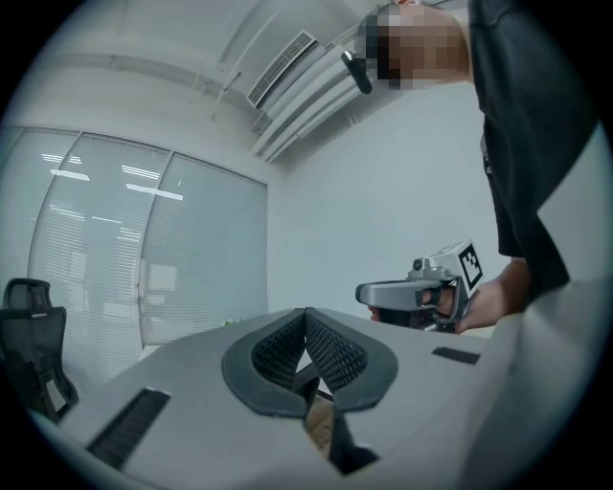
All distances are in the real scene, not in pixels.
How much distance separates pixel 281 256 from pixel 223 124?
5.614ft

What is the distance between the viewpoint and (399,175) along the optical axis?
851 mm

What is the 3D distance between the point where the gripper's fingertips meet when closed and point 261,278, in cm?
134.8

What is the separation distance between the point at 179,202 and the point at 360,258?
1.490 metres

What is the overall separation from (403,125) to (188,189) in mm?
1855

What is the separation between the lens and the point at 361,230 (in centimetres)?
101.2

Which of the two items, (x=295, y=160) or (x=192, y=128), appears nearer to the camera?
(x=192, y=128)

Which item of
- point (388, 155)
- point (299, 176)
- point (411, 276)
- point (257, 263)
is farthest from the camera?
point (299, 176)

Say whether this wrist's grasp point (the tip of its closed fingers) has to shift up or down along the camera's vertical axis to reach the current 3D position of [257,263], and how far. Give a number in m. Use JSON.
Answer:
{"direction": "down", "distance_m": 0.144}

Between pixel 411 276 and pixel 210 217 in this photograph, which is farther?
pixel 210 217

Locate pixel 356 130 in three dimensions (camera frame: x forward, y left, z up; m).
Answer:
(1.134, -0.490, 1.085)

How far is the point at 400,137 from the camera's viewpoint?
84.2 cm

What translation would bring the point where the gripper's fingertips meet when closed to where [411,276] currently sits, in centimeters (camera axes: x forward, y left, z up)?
(9.2, -16.4, 0.0)

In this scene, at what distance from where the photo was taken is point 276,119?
1158mm

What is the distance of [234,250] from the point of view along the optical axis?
121.8cm

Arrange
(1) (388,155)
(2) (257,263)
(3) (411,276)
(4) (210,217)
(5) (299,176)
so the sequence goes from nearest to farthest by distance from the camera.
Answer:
(3) (411,276)
(1) (388,155)
(4) (210,217)
(2) (257,263)
(5) (299,176)

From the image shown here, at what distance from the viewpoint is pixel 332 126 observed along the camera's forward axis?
1.360 m

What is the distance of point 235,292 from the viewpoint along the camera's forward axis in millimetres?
1147

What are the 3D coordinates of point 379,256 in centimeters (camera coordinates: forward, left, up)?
(89.4, -49.1, -9.1)

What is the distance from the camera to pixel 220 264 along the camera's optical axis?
1110 millimetres

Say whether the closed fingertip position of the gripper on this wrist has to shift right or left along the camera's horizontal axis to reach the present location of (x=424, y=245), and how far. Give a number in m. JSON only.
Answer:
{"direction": "right", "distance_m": 0.693}

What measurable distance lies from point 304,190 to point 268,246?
70.1cm

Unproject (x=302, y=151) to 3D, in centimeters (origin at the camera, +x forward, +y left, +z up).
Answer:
(166.9, 4.5, 118.0)

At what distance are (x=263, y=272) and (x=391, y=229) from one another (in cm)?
116.8

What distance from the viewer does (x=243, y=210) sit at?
4.422 ft

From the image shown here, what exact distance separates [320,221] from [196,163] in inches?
51.14

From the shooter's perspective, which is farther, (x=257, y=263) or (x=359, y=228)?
(x=257, y=263)
